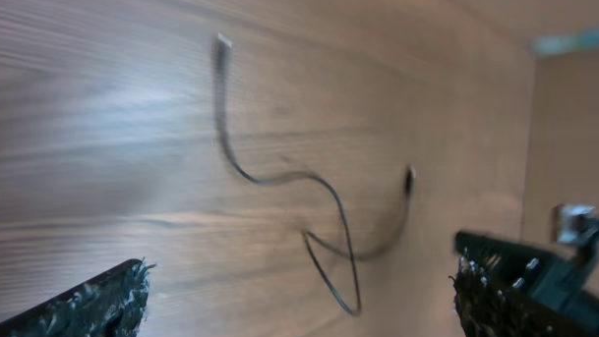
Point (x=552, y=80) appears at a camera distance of seven hundred eighty-nine millimetres.
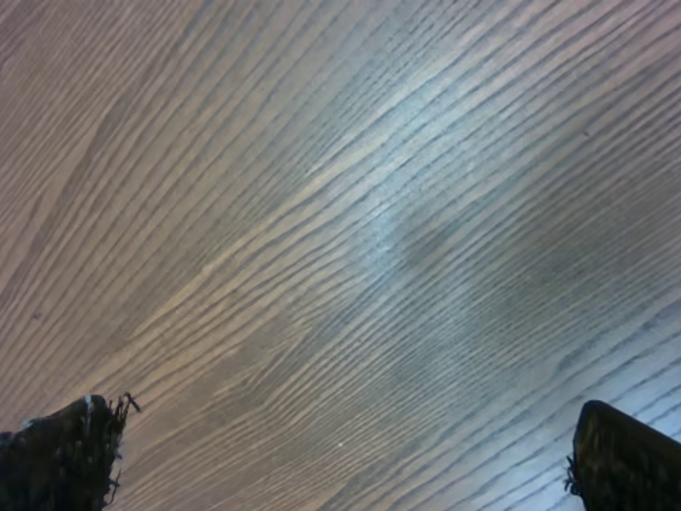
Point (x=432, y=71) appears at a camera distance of two hundred thirty-seven millimetres.
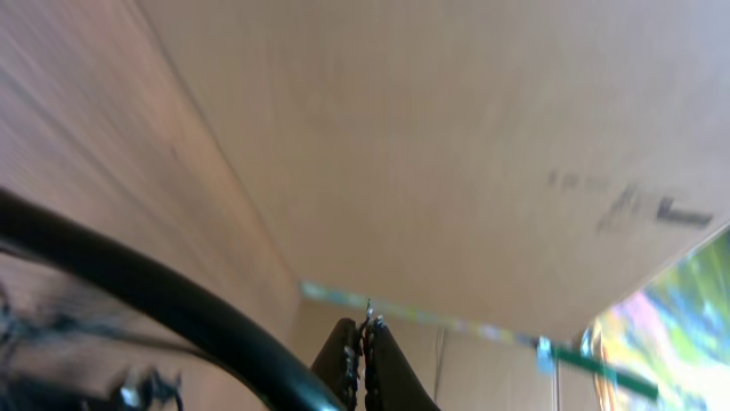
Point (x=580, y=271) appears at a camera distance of six hundred seventy-one millimetres.
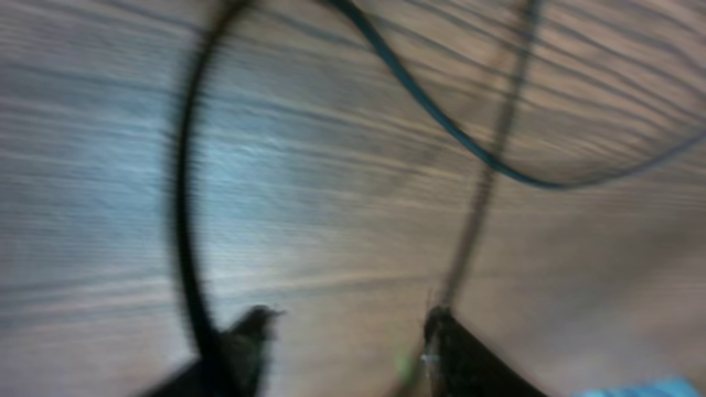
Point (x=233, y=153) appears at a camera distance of one hundred thirty-seven millimetres.
